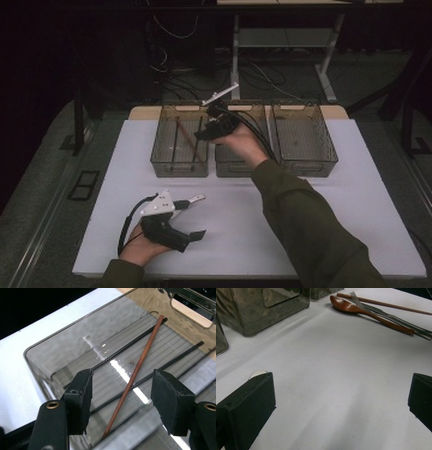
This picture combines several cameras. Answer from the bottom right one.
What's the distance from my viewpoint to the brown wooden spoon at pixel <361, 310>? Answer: 29.5 centimetres
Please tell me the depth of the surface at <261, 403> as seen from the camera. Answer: 7.7 centimetres
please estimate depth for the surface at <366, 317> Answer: 30.6 centimetres
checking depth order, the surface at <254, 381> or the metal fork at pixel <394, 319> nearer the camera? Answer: the surface at <254, 381>
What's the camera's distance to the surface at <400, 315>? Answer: 33.9 centimetres
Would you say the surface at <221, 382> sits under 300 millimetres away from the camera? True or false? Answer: true
